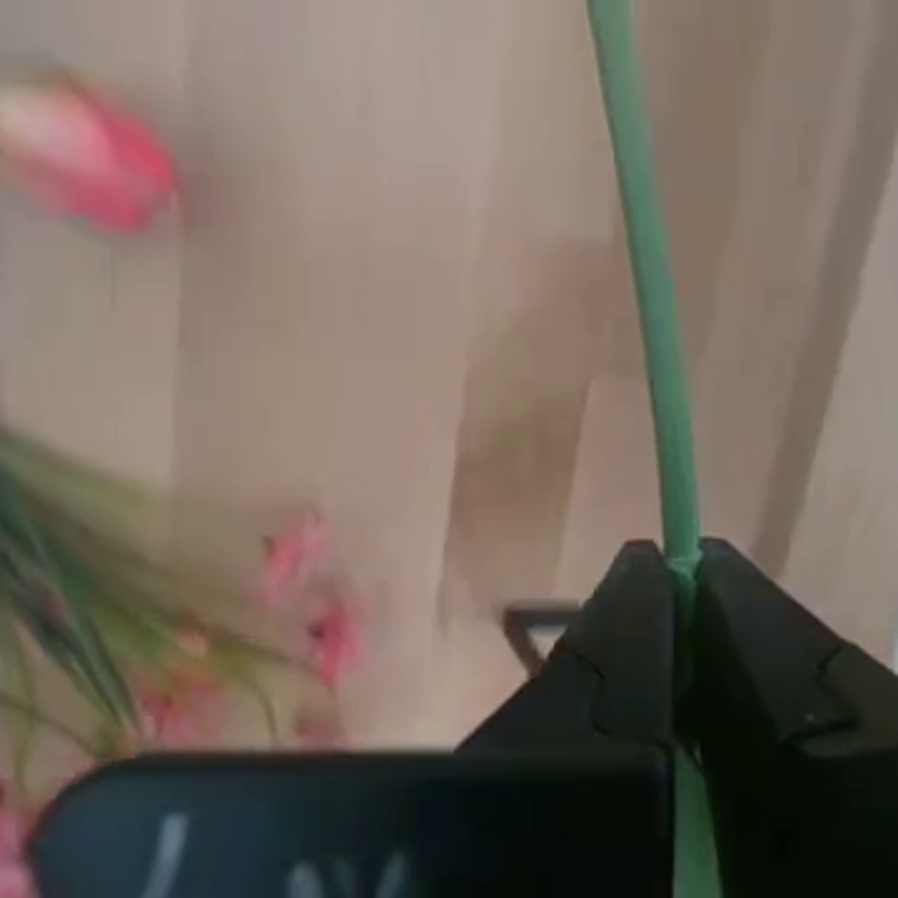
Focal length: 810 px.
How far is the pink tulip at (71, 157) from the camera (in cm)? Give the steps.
Actual span ≈ 2.9 cm
Edges: (43, 198), (108, 104)
Span in the image = √((108 − 43)² + (198 − 104)²) = 114 px
Distance from the camera = focal length × actual span ÷ span in the image = 810 × 2.9 ÷ 114 = 20.6 cm
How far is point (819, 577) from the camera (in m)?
0.172
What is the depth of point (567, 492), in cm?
31.2
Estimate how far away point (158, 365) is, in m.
0.245
